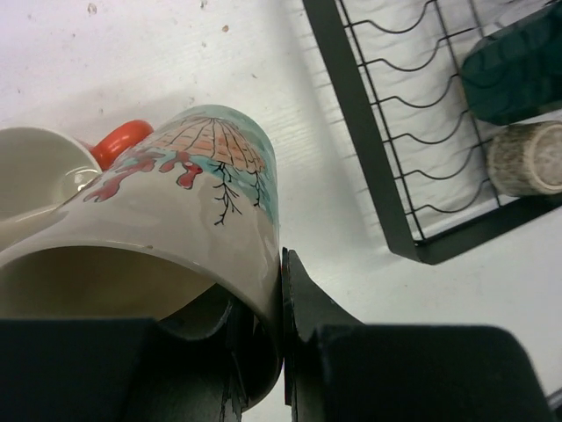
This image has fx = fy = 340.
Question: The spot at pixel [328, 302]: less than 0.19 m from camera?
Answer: Yes

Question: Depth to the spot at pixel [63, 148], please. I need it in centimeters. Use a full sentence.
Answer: The range from the camera to the spot at pixel [63, 148] is 19.9 cm.

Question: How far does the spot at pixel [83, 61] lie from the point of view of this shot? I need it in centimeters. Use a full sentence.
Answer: From the lens, the spot at pixel [83, 61] is about 28.0 cm away.

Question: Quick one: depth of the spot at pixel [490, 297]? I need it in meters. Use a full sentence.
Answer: The spot at pixel [490, 297] is at a depth of 0.372 m.

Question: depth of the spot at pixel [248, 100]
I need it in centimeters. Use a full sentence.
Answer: The spot at pixel [248, 100] appears at a camera distance of 30.8 cm.

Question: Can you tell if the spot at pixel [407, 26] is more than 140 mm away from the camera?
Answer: Yes

